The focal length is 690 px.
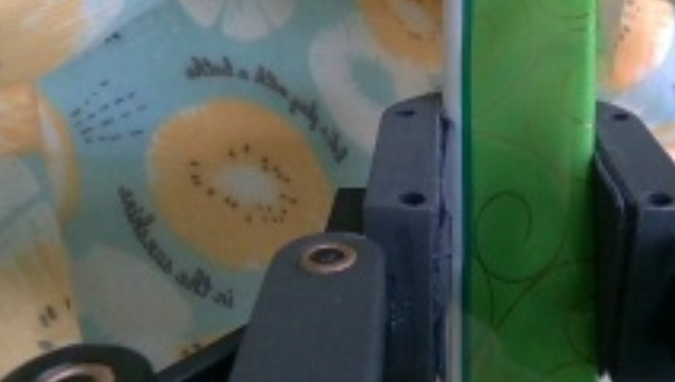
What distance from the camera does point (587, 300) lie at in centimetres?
8.7

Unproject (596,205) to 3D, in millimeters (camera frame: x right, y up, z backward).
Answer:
(33, -2, -84)

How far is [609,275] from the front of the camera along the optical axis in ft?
0.266

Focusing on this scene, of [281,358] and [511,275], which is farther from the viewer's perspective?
[511,275]

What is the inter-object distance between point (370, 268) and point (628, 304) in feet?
0.105

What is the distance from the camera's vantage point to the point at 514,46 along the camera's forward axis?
89 millimetres

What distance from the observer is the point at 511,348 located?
3.57 inches

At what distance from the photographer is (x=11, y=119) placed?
134 millimetres

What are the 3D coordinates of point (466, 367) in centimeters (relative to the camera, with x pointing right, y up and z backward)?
(1.8, -2.4, -9.3)

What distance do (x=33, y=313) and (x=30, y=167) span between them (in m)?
0.026

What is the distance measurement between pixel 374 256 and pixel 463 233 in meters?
0.021

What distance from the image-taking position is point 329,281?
0.236ft

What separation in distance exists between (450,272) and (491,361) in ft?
0.043

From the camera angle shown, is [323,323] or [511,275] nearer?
[323,323]

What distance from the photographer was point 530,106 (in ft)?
0.288

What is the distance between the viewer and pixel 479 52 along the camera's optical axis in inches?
3.59

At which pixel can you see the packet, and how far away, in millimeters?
(523, 14), 88 millimeters

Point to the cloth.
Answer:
(23, 14)

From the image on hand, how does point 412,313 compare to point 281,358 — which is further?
point 412,313
